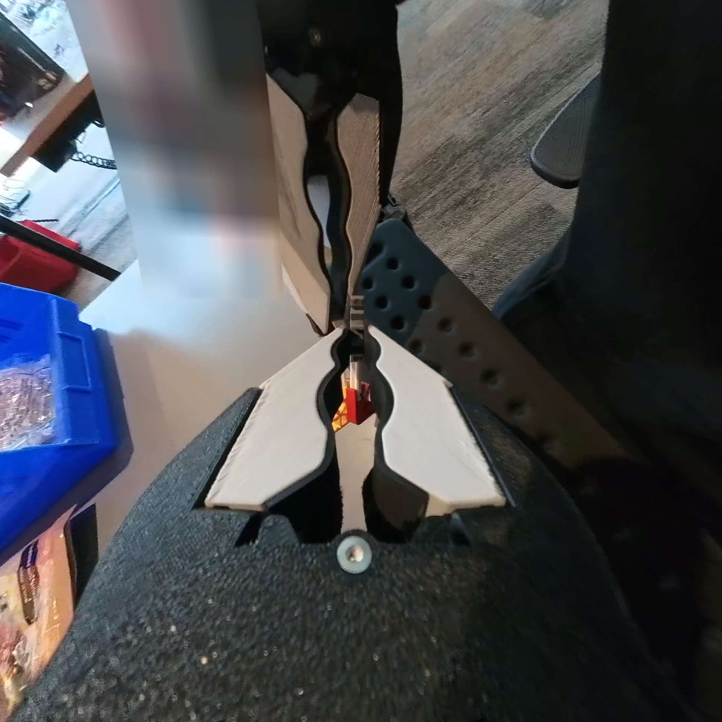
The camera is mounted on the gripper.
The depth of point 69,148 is 1086 mm.
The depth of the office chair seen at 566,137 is 314 mm.
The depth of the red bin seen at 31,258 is 1808 mm.
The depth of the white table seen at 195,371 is 301 mm.
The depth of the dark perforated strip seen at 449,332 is 195 mm.
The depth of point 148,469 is 290 mm.
